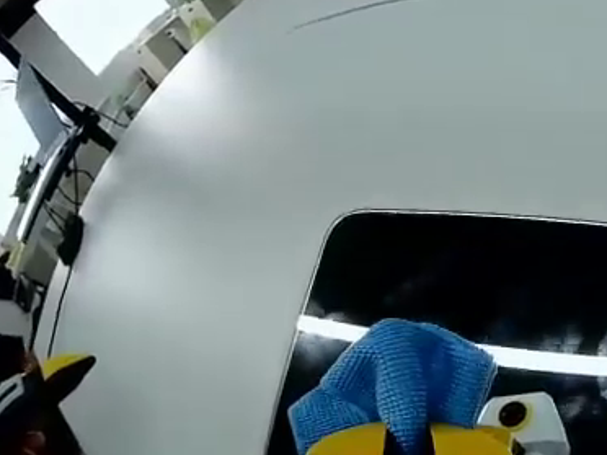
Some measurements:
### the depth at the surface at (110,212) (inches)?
18.1 inches

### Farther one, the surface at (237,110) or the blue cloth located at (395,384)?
The surface at (237,110)

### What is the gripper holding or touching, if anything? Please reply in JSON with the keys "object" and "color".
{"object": "cloth", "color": "blue"}

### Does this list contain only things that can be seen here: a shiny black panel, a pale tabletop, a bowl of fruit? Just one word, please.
No

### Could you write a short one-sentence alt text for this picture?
A robot's-eye view of a pale work surface with a glossy black panel set into it and gripper fingers in the foreground.

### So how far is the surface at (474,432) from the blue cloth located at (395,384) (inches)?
1.1 inches

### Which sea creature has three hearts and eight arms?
An octopus

